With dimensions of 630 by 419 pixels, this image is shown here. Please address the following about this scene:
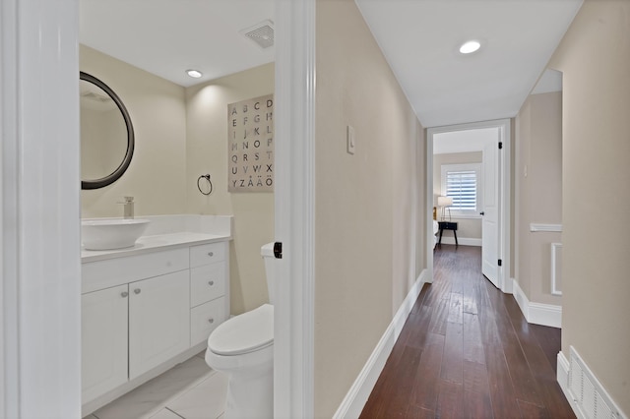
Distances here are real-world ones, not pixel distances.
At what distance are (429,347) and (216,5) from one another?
8.93 feet

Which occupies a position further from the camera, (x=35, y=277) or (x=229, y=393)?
(x=229, y=393)

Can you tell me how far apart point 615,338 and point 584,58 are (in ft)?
4.45

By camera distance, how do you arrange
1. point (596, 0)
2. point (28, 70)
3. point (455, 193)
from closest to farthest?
1. point (28, 70)
2. point (596, 0)
3. point (455, 193)

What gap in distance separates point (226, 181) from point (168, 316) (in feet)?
3.84

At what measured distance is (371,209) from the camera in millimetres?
1772

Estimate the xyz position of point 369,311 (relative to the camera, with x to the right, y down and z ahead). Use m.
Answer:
(0.32, 0.60, 1.74)

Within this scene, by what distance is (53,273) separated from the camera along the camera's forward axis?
0.43m

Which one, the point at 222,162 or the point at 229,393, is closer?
the point at 229,393

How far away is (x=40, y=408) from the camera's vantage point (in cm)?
42

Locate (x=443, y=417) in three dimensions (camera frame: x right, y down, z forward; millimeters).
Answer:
(660, 1069, 1509)

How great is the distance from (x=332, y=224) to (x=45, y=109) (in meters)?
0.98

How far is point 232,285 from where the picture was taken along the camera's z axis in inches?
101

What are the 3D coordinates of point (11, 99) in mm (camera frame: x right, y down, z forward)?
(-409, -148, 396)

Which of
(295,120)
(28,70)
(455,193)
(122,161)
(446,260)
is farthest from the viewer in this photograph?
(455,193)

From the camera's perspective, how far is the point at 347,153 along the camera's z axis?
142 centimetres

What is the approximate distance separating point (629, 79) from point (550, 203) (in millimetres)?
1730

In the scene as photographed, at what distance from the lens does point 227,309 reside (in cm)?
254

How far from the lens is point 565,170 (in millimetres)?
1742

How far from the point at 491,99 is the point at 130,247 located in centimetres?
335

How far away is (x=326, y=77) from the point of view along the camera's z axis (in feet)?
3.92

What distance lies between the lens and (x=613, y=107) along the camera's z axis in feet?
4.06
